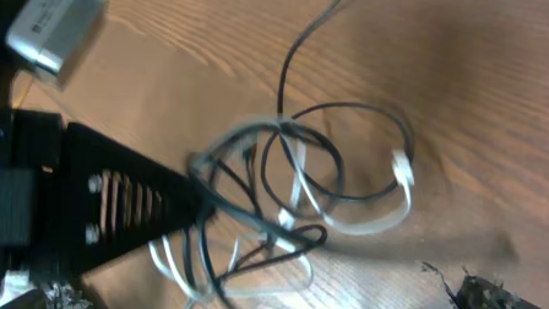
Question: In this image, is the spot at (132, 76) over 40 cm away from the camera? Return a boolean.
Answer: True

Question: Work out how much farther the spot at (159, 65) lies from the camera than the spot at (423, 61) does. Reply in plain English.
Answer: 20 cm behind.

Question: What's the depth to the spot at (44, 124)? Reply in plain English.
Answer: Maybe 14 cm.

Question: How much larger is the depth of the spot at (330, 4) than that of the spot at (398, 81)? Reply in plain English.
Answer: About 7 cm.

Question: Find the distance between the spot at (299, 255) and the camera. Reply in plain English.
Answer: Depth: 42 cm.

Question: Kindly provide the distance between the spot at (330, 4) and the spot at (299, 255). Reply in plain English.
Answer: 30 cm

